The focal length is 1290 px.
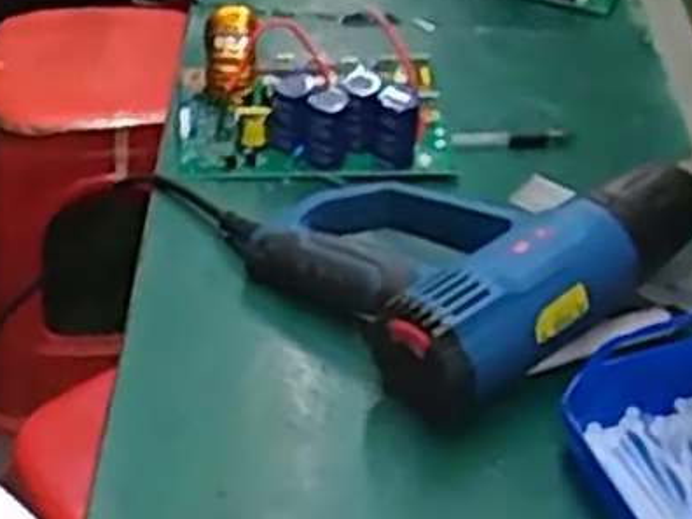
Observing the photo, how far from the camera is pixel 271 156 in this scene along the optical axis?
3.049ft

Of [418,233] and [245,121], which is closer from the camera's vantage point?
[418,233]

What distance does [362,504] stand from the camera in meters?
0.687

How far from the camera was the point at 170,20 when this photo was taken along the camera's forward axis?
5.365 ft

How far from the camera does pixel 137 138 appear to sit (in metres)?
1.527

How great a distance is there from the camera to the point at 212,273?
861mm

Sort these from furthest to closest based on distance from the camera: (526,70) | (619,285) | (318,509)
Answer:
(526,70) > (619,285) > (318,509)

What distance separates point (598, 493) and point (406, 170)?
32.1cm

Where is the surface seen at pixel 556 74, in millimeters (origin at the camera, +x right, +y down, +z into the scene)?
(172, -152, 1073)

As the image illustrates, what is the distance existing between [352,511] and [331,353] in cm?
13.4

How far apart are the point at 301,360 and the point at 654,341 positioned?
0.680ft

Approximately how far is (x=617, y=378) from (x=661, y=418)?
0.033m

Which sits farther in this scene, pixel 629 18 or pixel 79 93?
pixel 79 93

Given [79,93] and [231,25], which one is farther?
[79,93]

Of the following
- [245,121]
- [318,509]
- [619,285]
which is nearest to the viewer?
[318,509]

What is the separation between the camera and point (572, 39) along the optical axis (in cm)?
112.5

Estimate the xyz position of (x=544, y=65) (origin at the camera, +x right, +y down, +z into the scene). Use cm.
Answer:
(16.4, -16.1, 108.6)

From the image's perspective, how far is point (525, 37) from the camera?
3.672 ft

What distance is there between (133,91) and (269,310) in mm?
769

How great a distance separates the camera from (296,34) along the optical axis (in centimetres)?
98.6

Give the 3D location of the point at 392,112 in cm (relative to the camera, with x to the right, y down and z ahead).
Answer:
(3.2, -10.2, 90.2)

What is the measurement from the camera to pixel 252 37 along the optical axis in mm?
944

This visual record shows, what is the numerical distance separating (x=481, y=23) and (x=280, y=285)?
416mm
